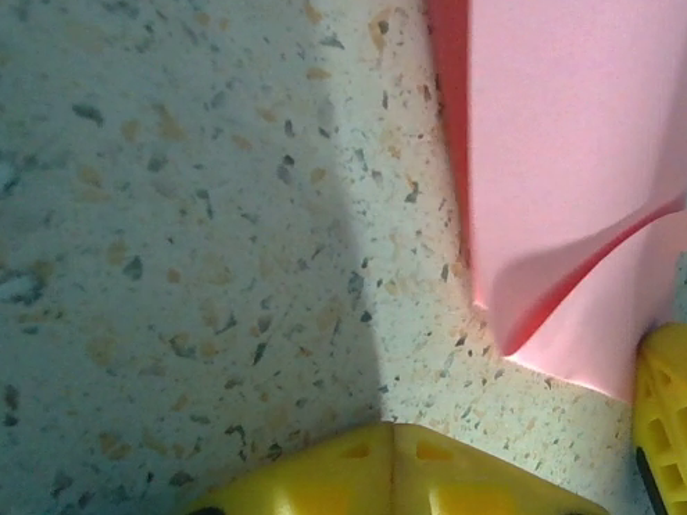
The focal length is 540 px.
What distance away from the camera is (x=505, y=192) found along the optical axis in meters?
0.101

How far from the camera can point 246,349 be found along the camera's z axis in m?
0.074

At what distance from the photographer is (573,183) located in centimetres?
11.4

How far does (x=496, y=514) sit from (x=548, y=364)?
59 mm

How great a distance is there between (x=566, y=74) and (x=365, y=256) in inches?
2.35

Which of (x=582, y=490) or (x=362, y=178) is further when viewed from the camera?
(x=582, y=490)

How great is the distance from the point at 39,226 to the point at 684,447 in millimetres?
161

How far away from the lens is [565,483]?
0.473 feet

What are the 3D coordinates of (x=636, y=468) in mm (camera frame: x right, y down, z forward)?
(101, 73, 178)

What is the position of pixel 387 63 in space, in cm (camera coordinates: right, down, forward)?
(0.7, -2.9, 8.0)

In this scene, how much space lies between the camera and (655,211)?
142 mm

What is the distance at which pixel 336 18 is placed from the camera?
73 millimetres

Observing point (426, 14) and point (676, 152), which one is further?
point (676, 152)

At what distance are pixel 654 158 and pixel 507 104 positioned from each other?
0.212ft

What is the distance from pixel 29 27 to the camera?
0.173ft

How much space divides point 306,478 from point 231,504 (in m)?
0.010

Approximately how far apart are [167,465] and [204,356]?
0.015 meters

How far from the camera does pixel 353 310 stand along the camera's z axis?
84mm

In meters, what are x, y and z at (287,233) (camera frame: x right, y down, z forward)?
(-0.007, -0.003, 0.075)

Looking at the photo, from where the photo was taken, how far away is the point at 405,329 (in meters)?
0.093

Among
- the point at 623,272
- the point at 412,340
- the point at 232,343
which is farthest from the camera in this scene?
the point at 623,272

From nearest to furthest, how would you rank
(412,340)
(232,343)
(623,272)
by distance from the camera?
1. (232,343)
2. (412,340)
3. (623,272)

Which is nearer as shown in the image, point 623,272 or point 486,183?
point 486,183
